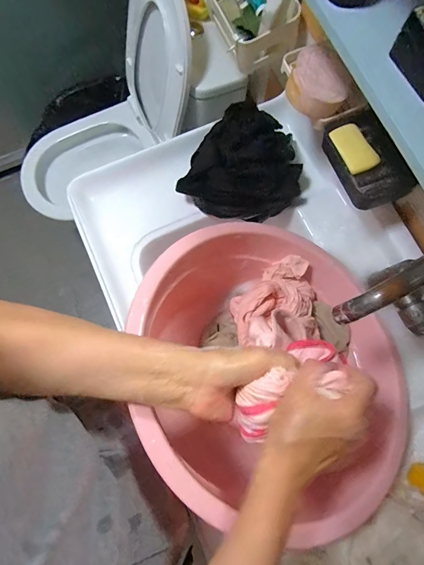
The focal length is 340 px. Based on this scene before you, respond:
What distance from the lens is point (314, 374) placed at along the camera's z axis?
33.6 cm

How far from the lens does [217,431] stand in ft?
1.733

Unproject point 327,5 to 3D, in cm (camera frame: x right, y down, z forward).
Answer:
(13.0, -31.2, 38.3)

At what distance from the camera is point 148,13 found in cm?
84.7

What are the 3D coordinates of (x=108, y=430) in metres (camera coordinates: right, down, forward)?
(-0.120, 0.173, 0.389)

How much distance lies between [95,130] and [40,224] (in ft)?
2.529

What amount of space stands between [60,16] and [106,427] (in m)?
1.296

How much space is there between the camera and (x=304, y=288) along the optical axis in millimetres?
559

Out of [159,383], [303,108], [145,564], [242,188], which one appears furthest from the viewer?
[242,188]

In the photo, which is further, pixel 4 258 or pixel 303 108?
pixel 4 258

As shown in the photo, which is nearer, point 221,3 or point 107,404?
point 107,404

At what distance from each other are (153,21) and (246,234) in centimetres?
68.9

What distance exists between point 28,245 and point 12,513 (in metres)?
1.805

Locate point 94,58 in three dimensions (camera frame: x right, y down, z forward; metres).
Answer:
(-0.426, -0.814, 1.235)

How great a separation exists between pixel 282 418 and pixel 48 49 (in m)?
1.432

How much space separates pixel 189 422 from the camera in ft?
1.780

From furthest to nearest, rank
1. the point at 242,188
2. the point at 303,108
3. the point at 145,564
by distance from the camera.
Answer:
the point at 242,188 > the point at 303,108 > the point at 145,564

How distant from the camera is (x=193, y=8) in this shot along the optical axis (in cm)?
82.2

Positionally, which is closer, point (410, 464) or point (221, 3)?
point (410, 464)

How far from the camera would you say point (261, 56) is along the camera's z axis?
1.996 feet

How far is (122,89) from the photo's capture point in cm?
129.5

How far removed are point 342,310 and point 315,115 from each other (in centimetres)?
30.6

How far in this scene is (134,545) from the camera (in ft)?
1.172
